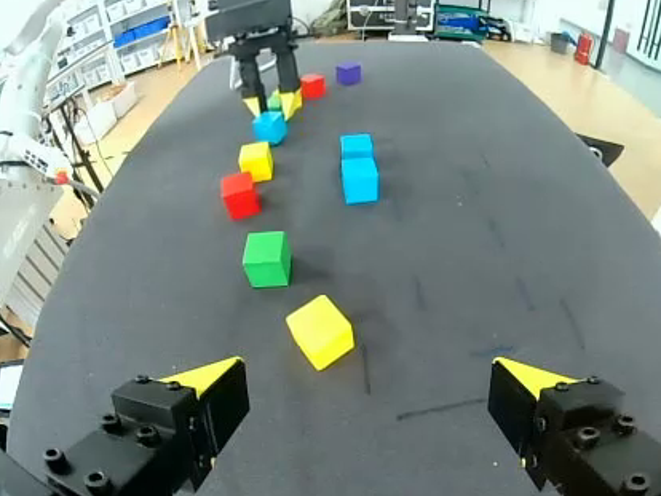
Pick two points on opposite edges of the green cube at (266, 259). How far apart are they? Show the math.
Real span: about 3.9 cm
Opposite edges: (266, 233), (266, 286)
Span in the image = 286 - 233 = 53 px
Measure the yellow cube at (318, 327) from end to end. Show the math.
Real span: about 3.9 cm
Opposite edges: (303, 305), (339, 356)
Span in the image = sqrt((339 - 303)^2 + (356 - 305)^2) = 62 px
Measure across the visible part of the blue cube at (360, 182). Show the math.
Real span: about 4.2 cm
Opposite edges: (360, 158), (360, 203)
Span in the image = 203 - 158 = 45 px
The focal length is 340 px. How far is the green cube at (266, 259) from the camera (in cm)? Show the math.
Depth = focal length * real span / span in the image = 340 * 3.9 / 53 = 25.0 cm
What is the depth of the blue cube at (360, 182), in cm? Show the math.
Depth = focal length * real span / span in the image = 340 * 4.2 / 45 = 31.7 cm
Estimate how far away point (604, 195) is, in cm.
32.9
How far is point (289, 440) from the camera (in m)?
0.17
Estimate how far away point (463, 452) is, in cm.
16.9
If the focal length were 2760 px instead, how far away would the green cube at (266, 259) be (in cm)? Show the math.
Depth = focal length * real span / span in the image = 2760 * 3.9 / 53 = 203.1 cm
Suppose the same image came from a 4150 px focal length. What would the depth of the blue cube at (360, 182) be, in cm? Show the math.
Depth = focal length * real span / span in the image = 4150 * 4.2 / 45 = 387.3 cm
